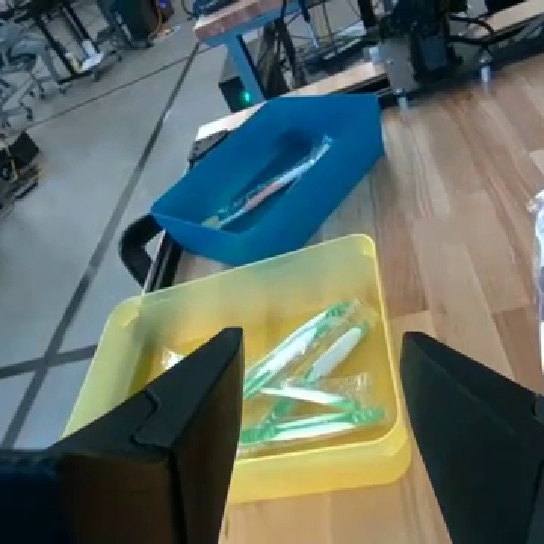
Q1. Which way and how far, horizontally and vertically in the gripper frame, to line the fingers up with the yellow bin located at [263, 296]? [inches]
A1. left by 1.1, down by 4.6

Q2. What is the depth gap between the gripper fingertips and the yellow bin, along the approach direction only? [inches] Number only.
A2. 12.7

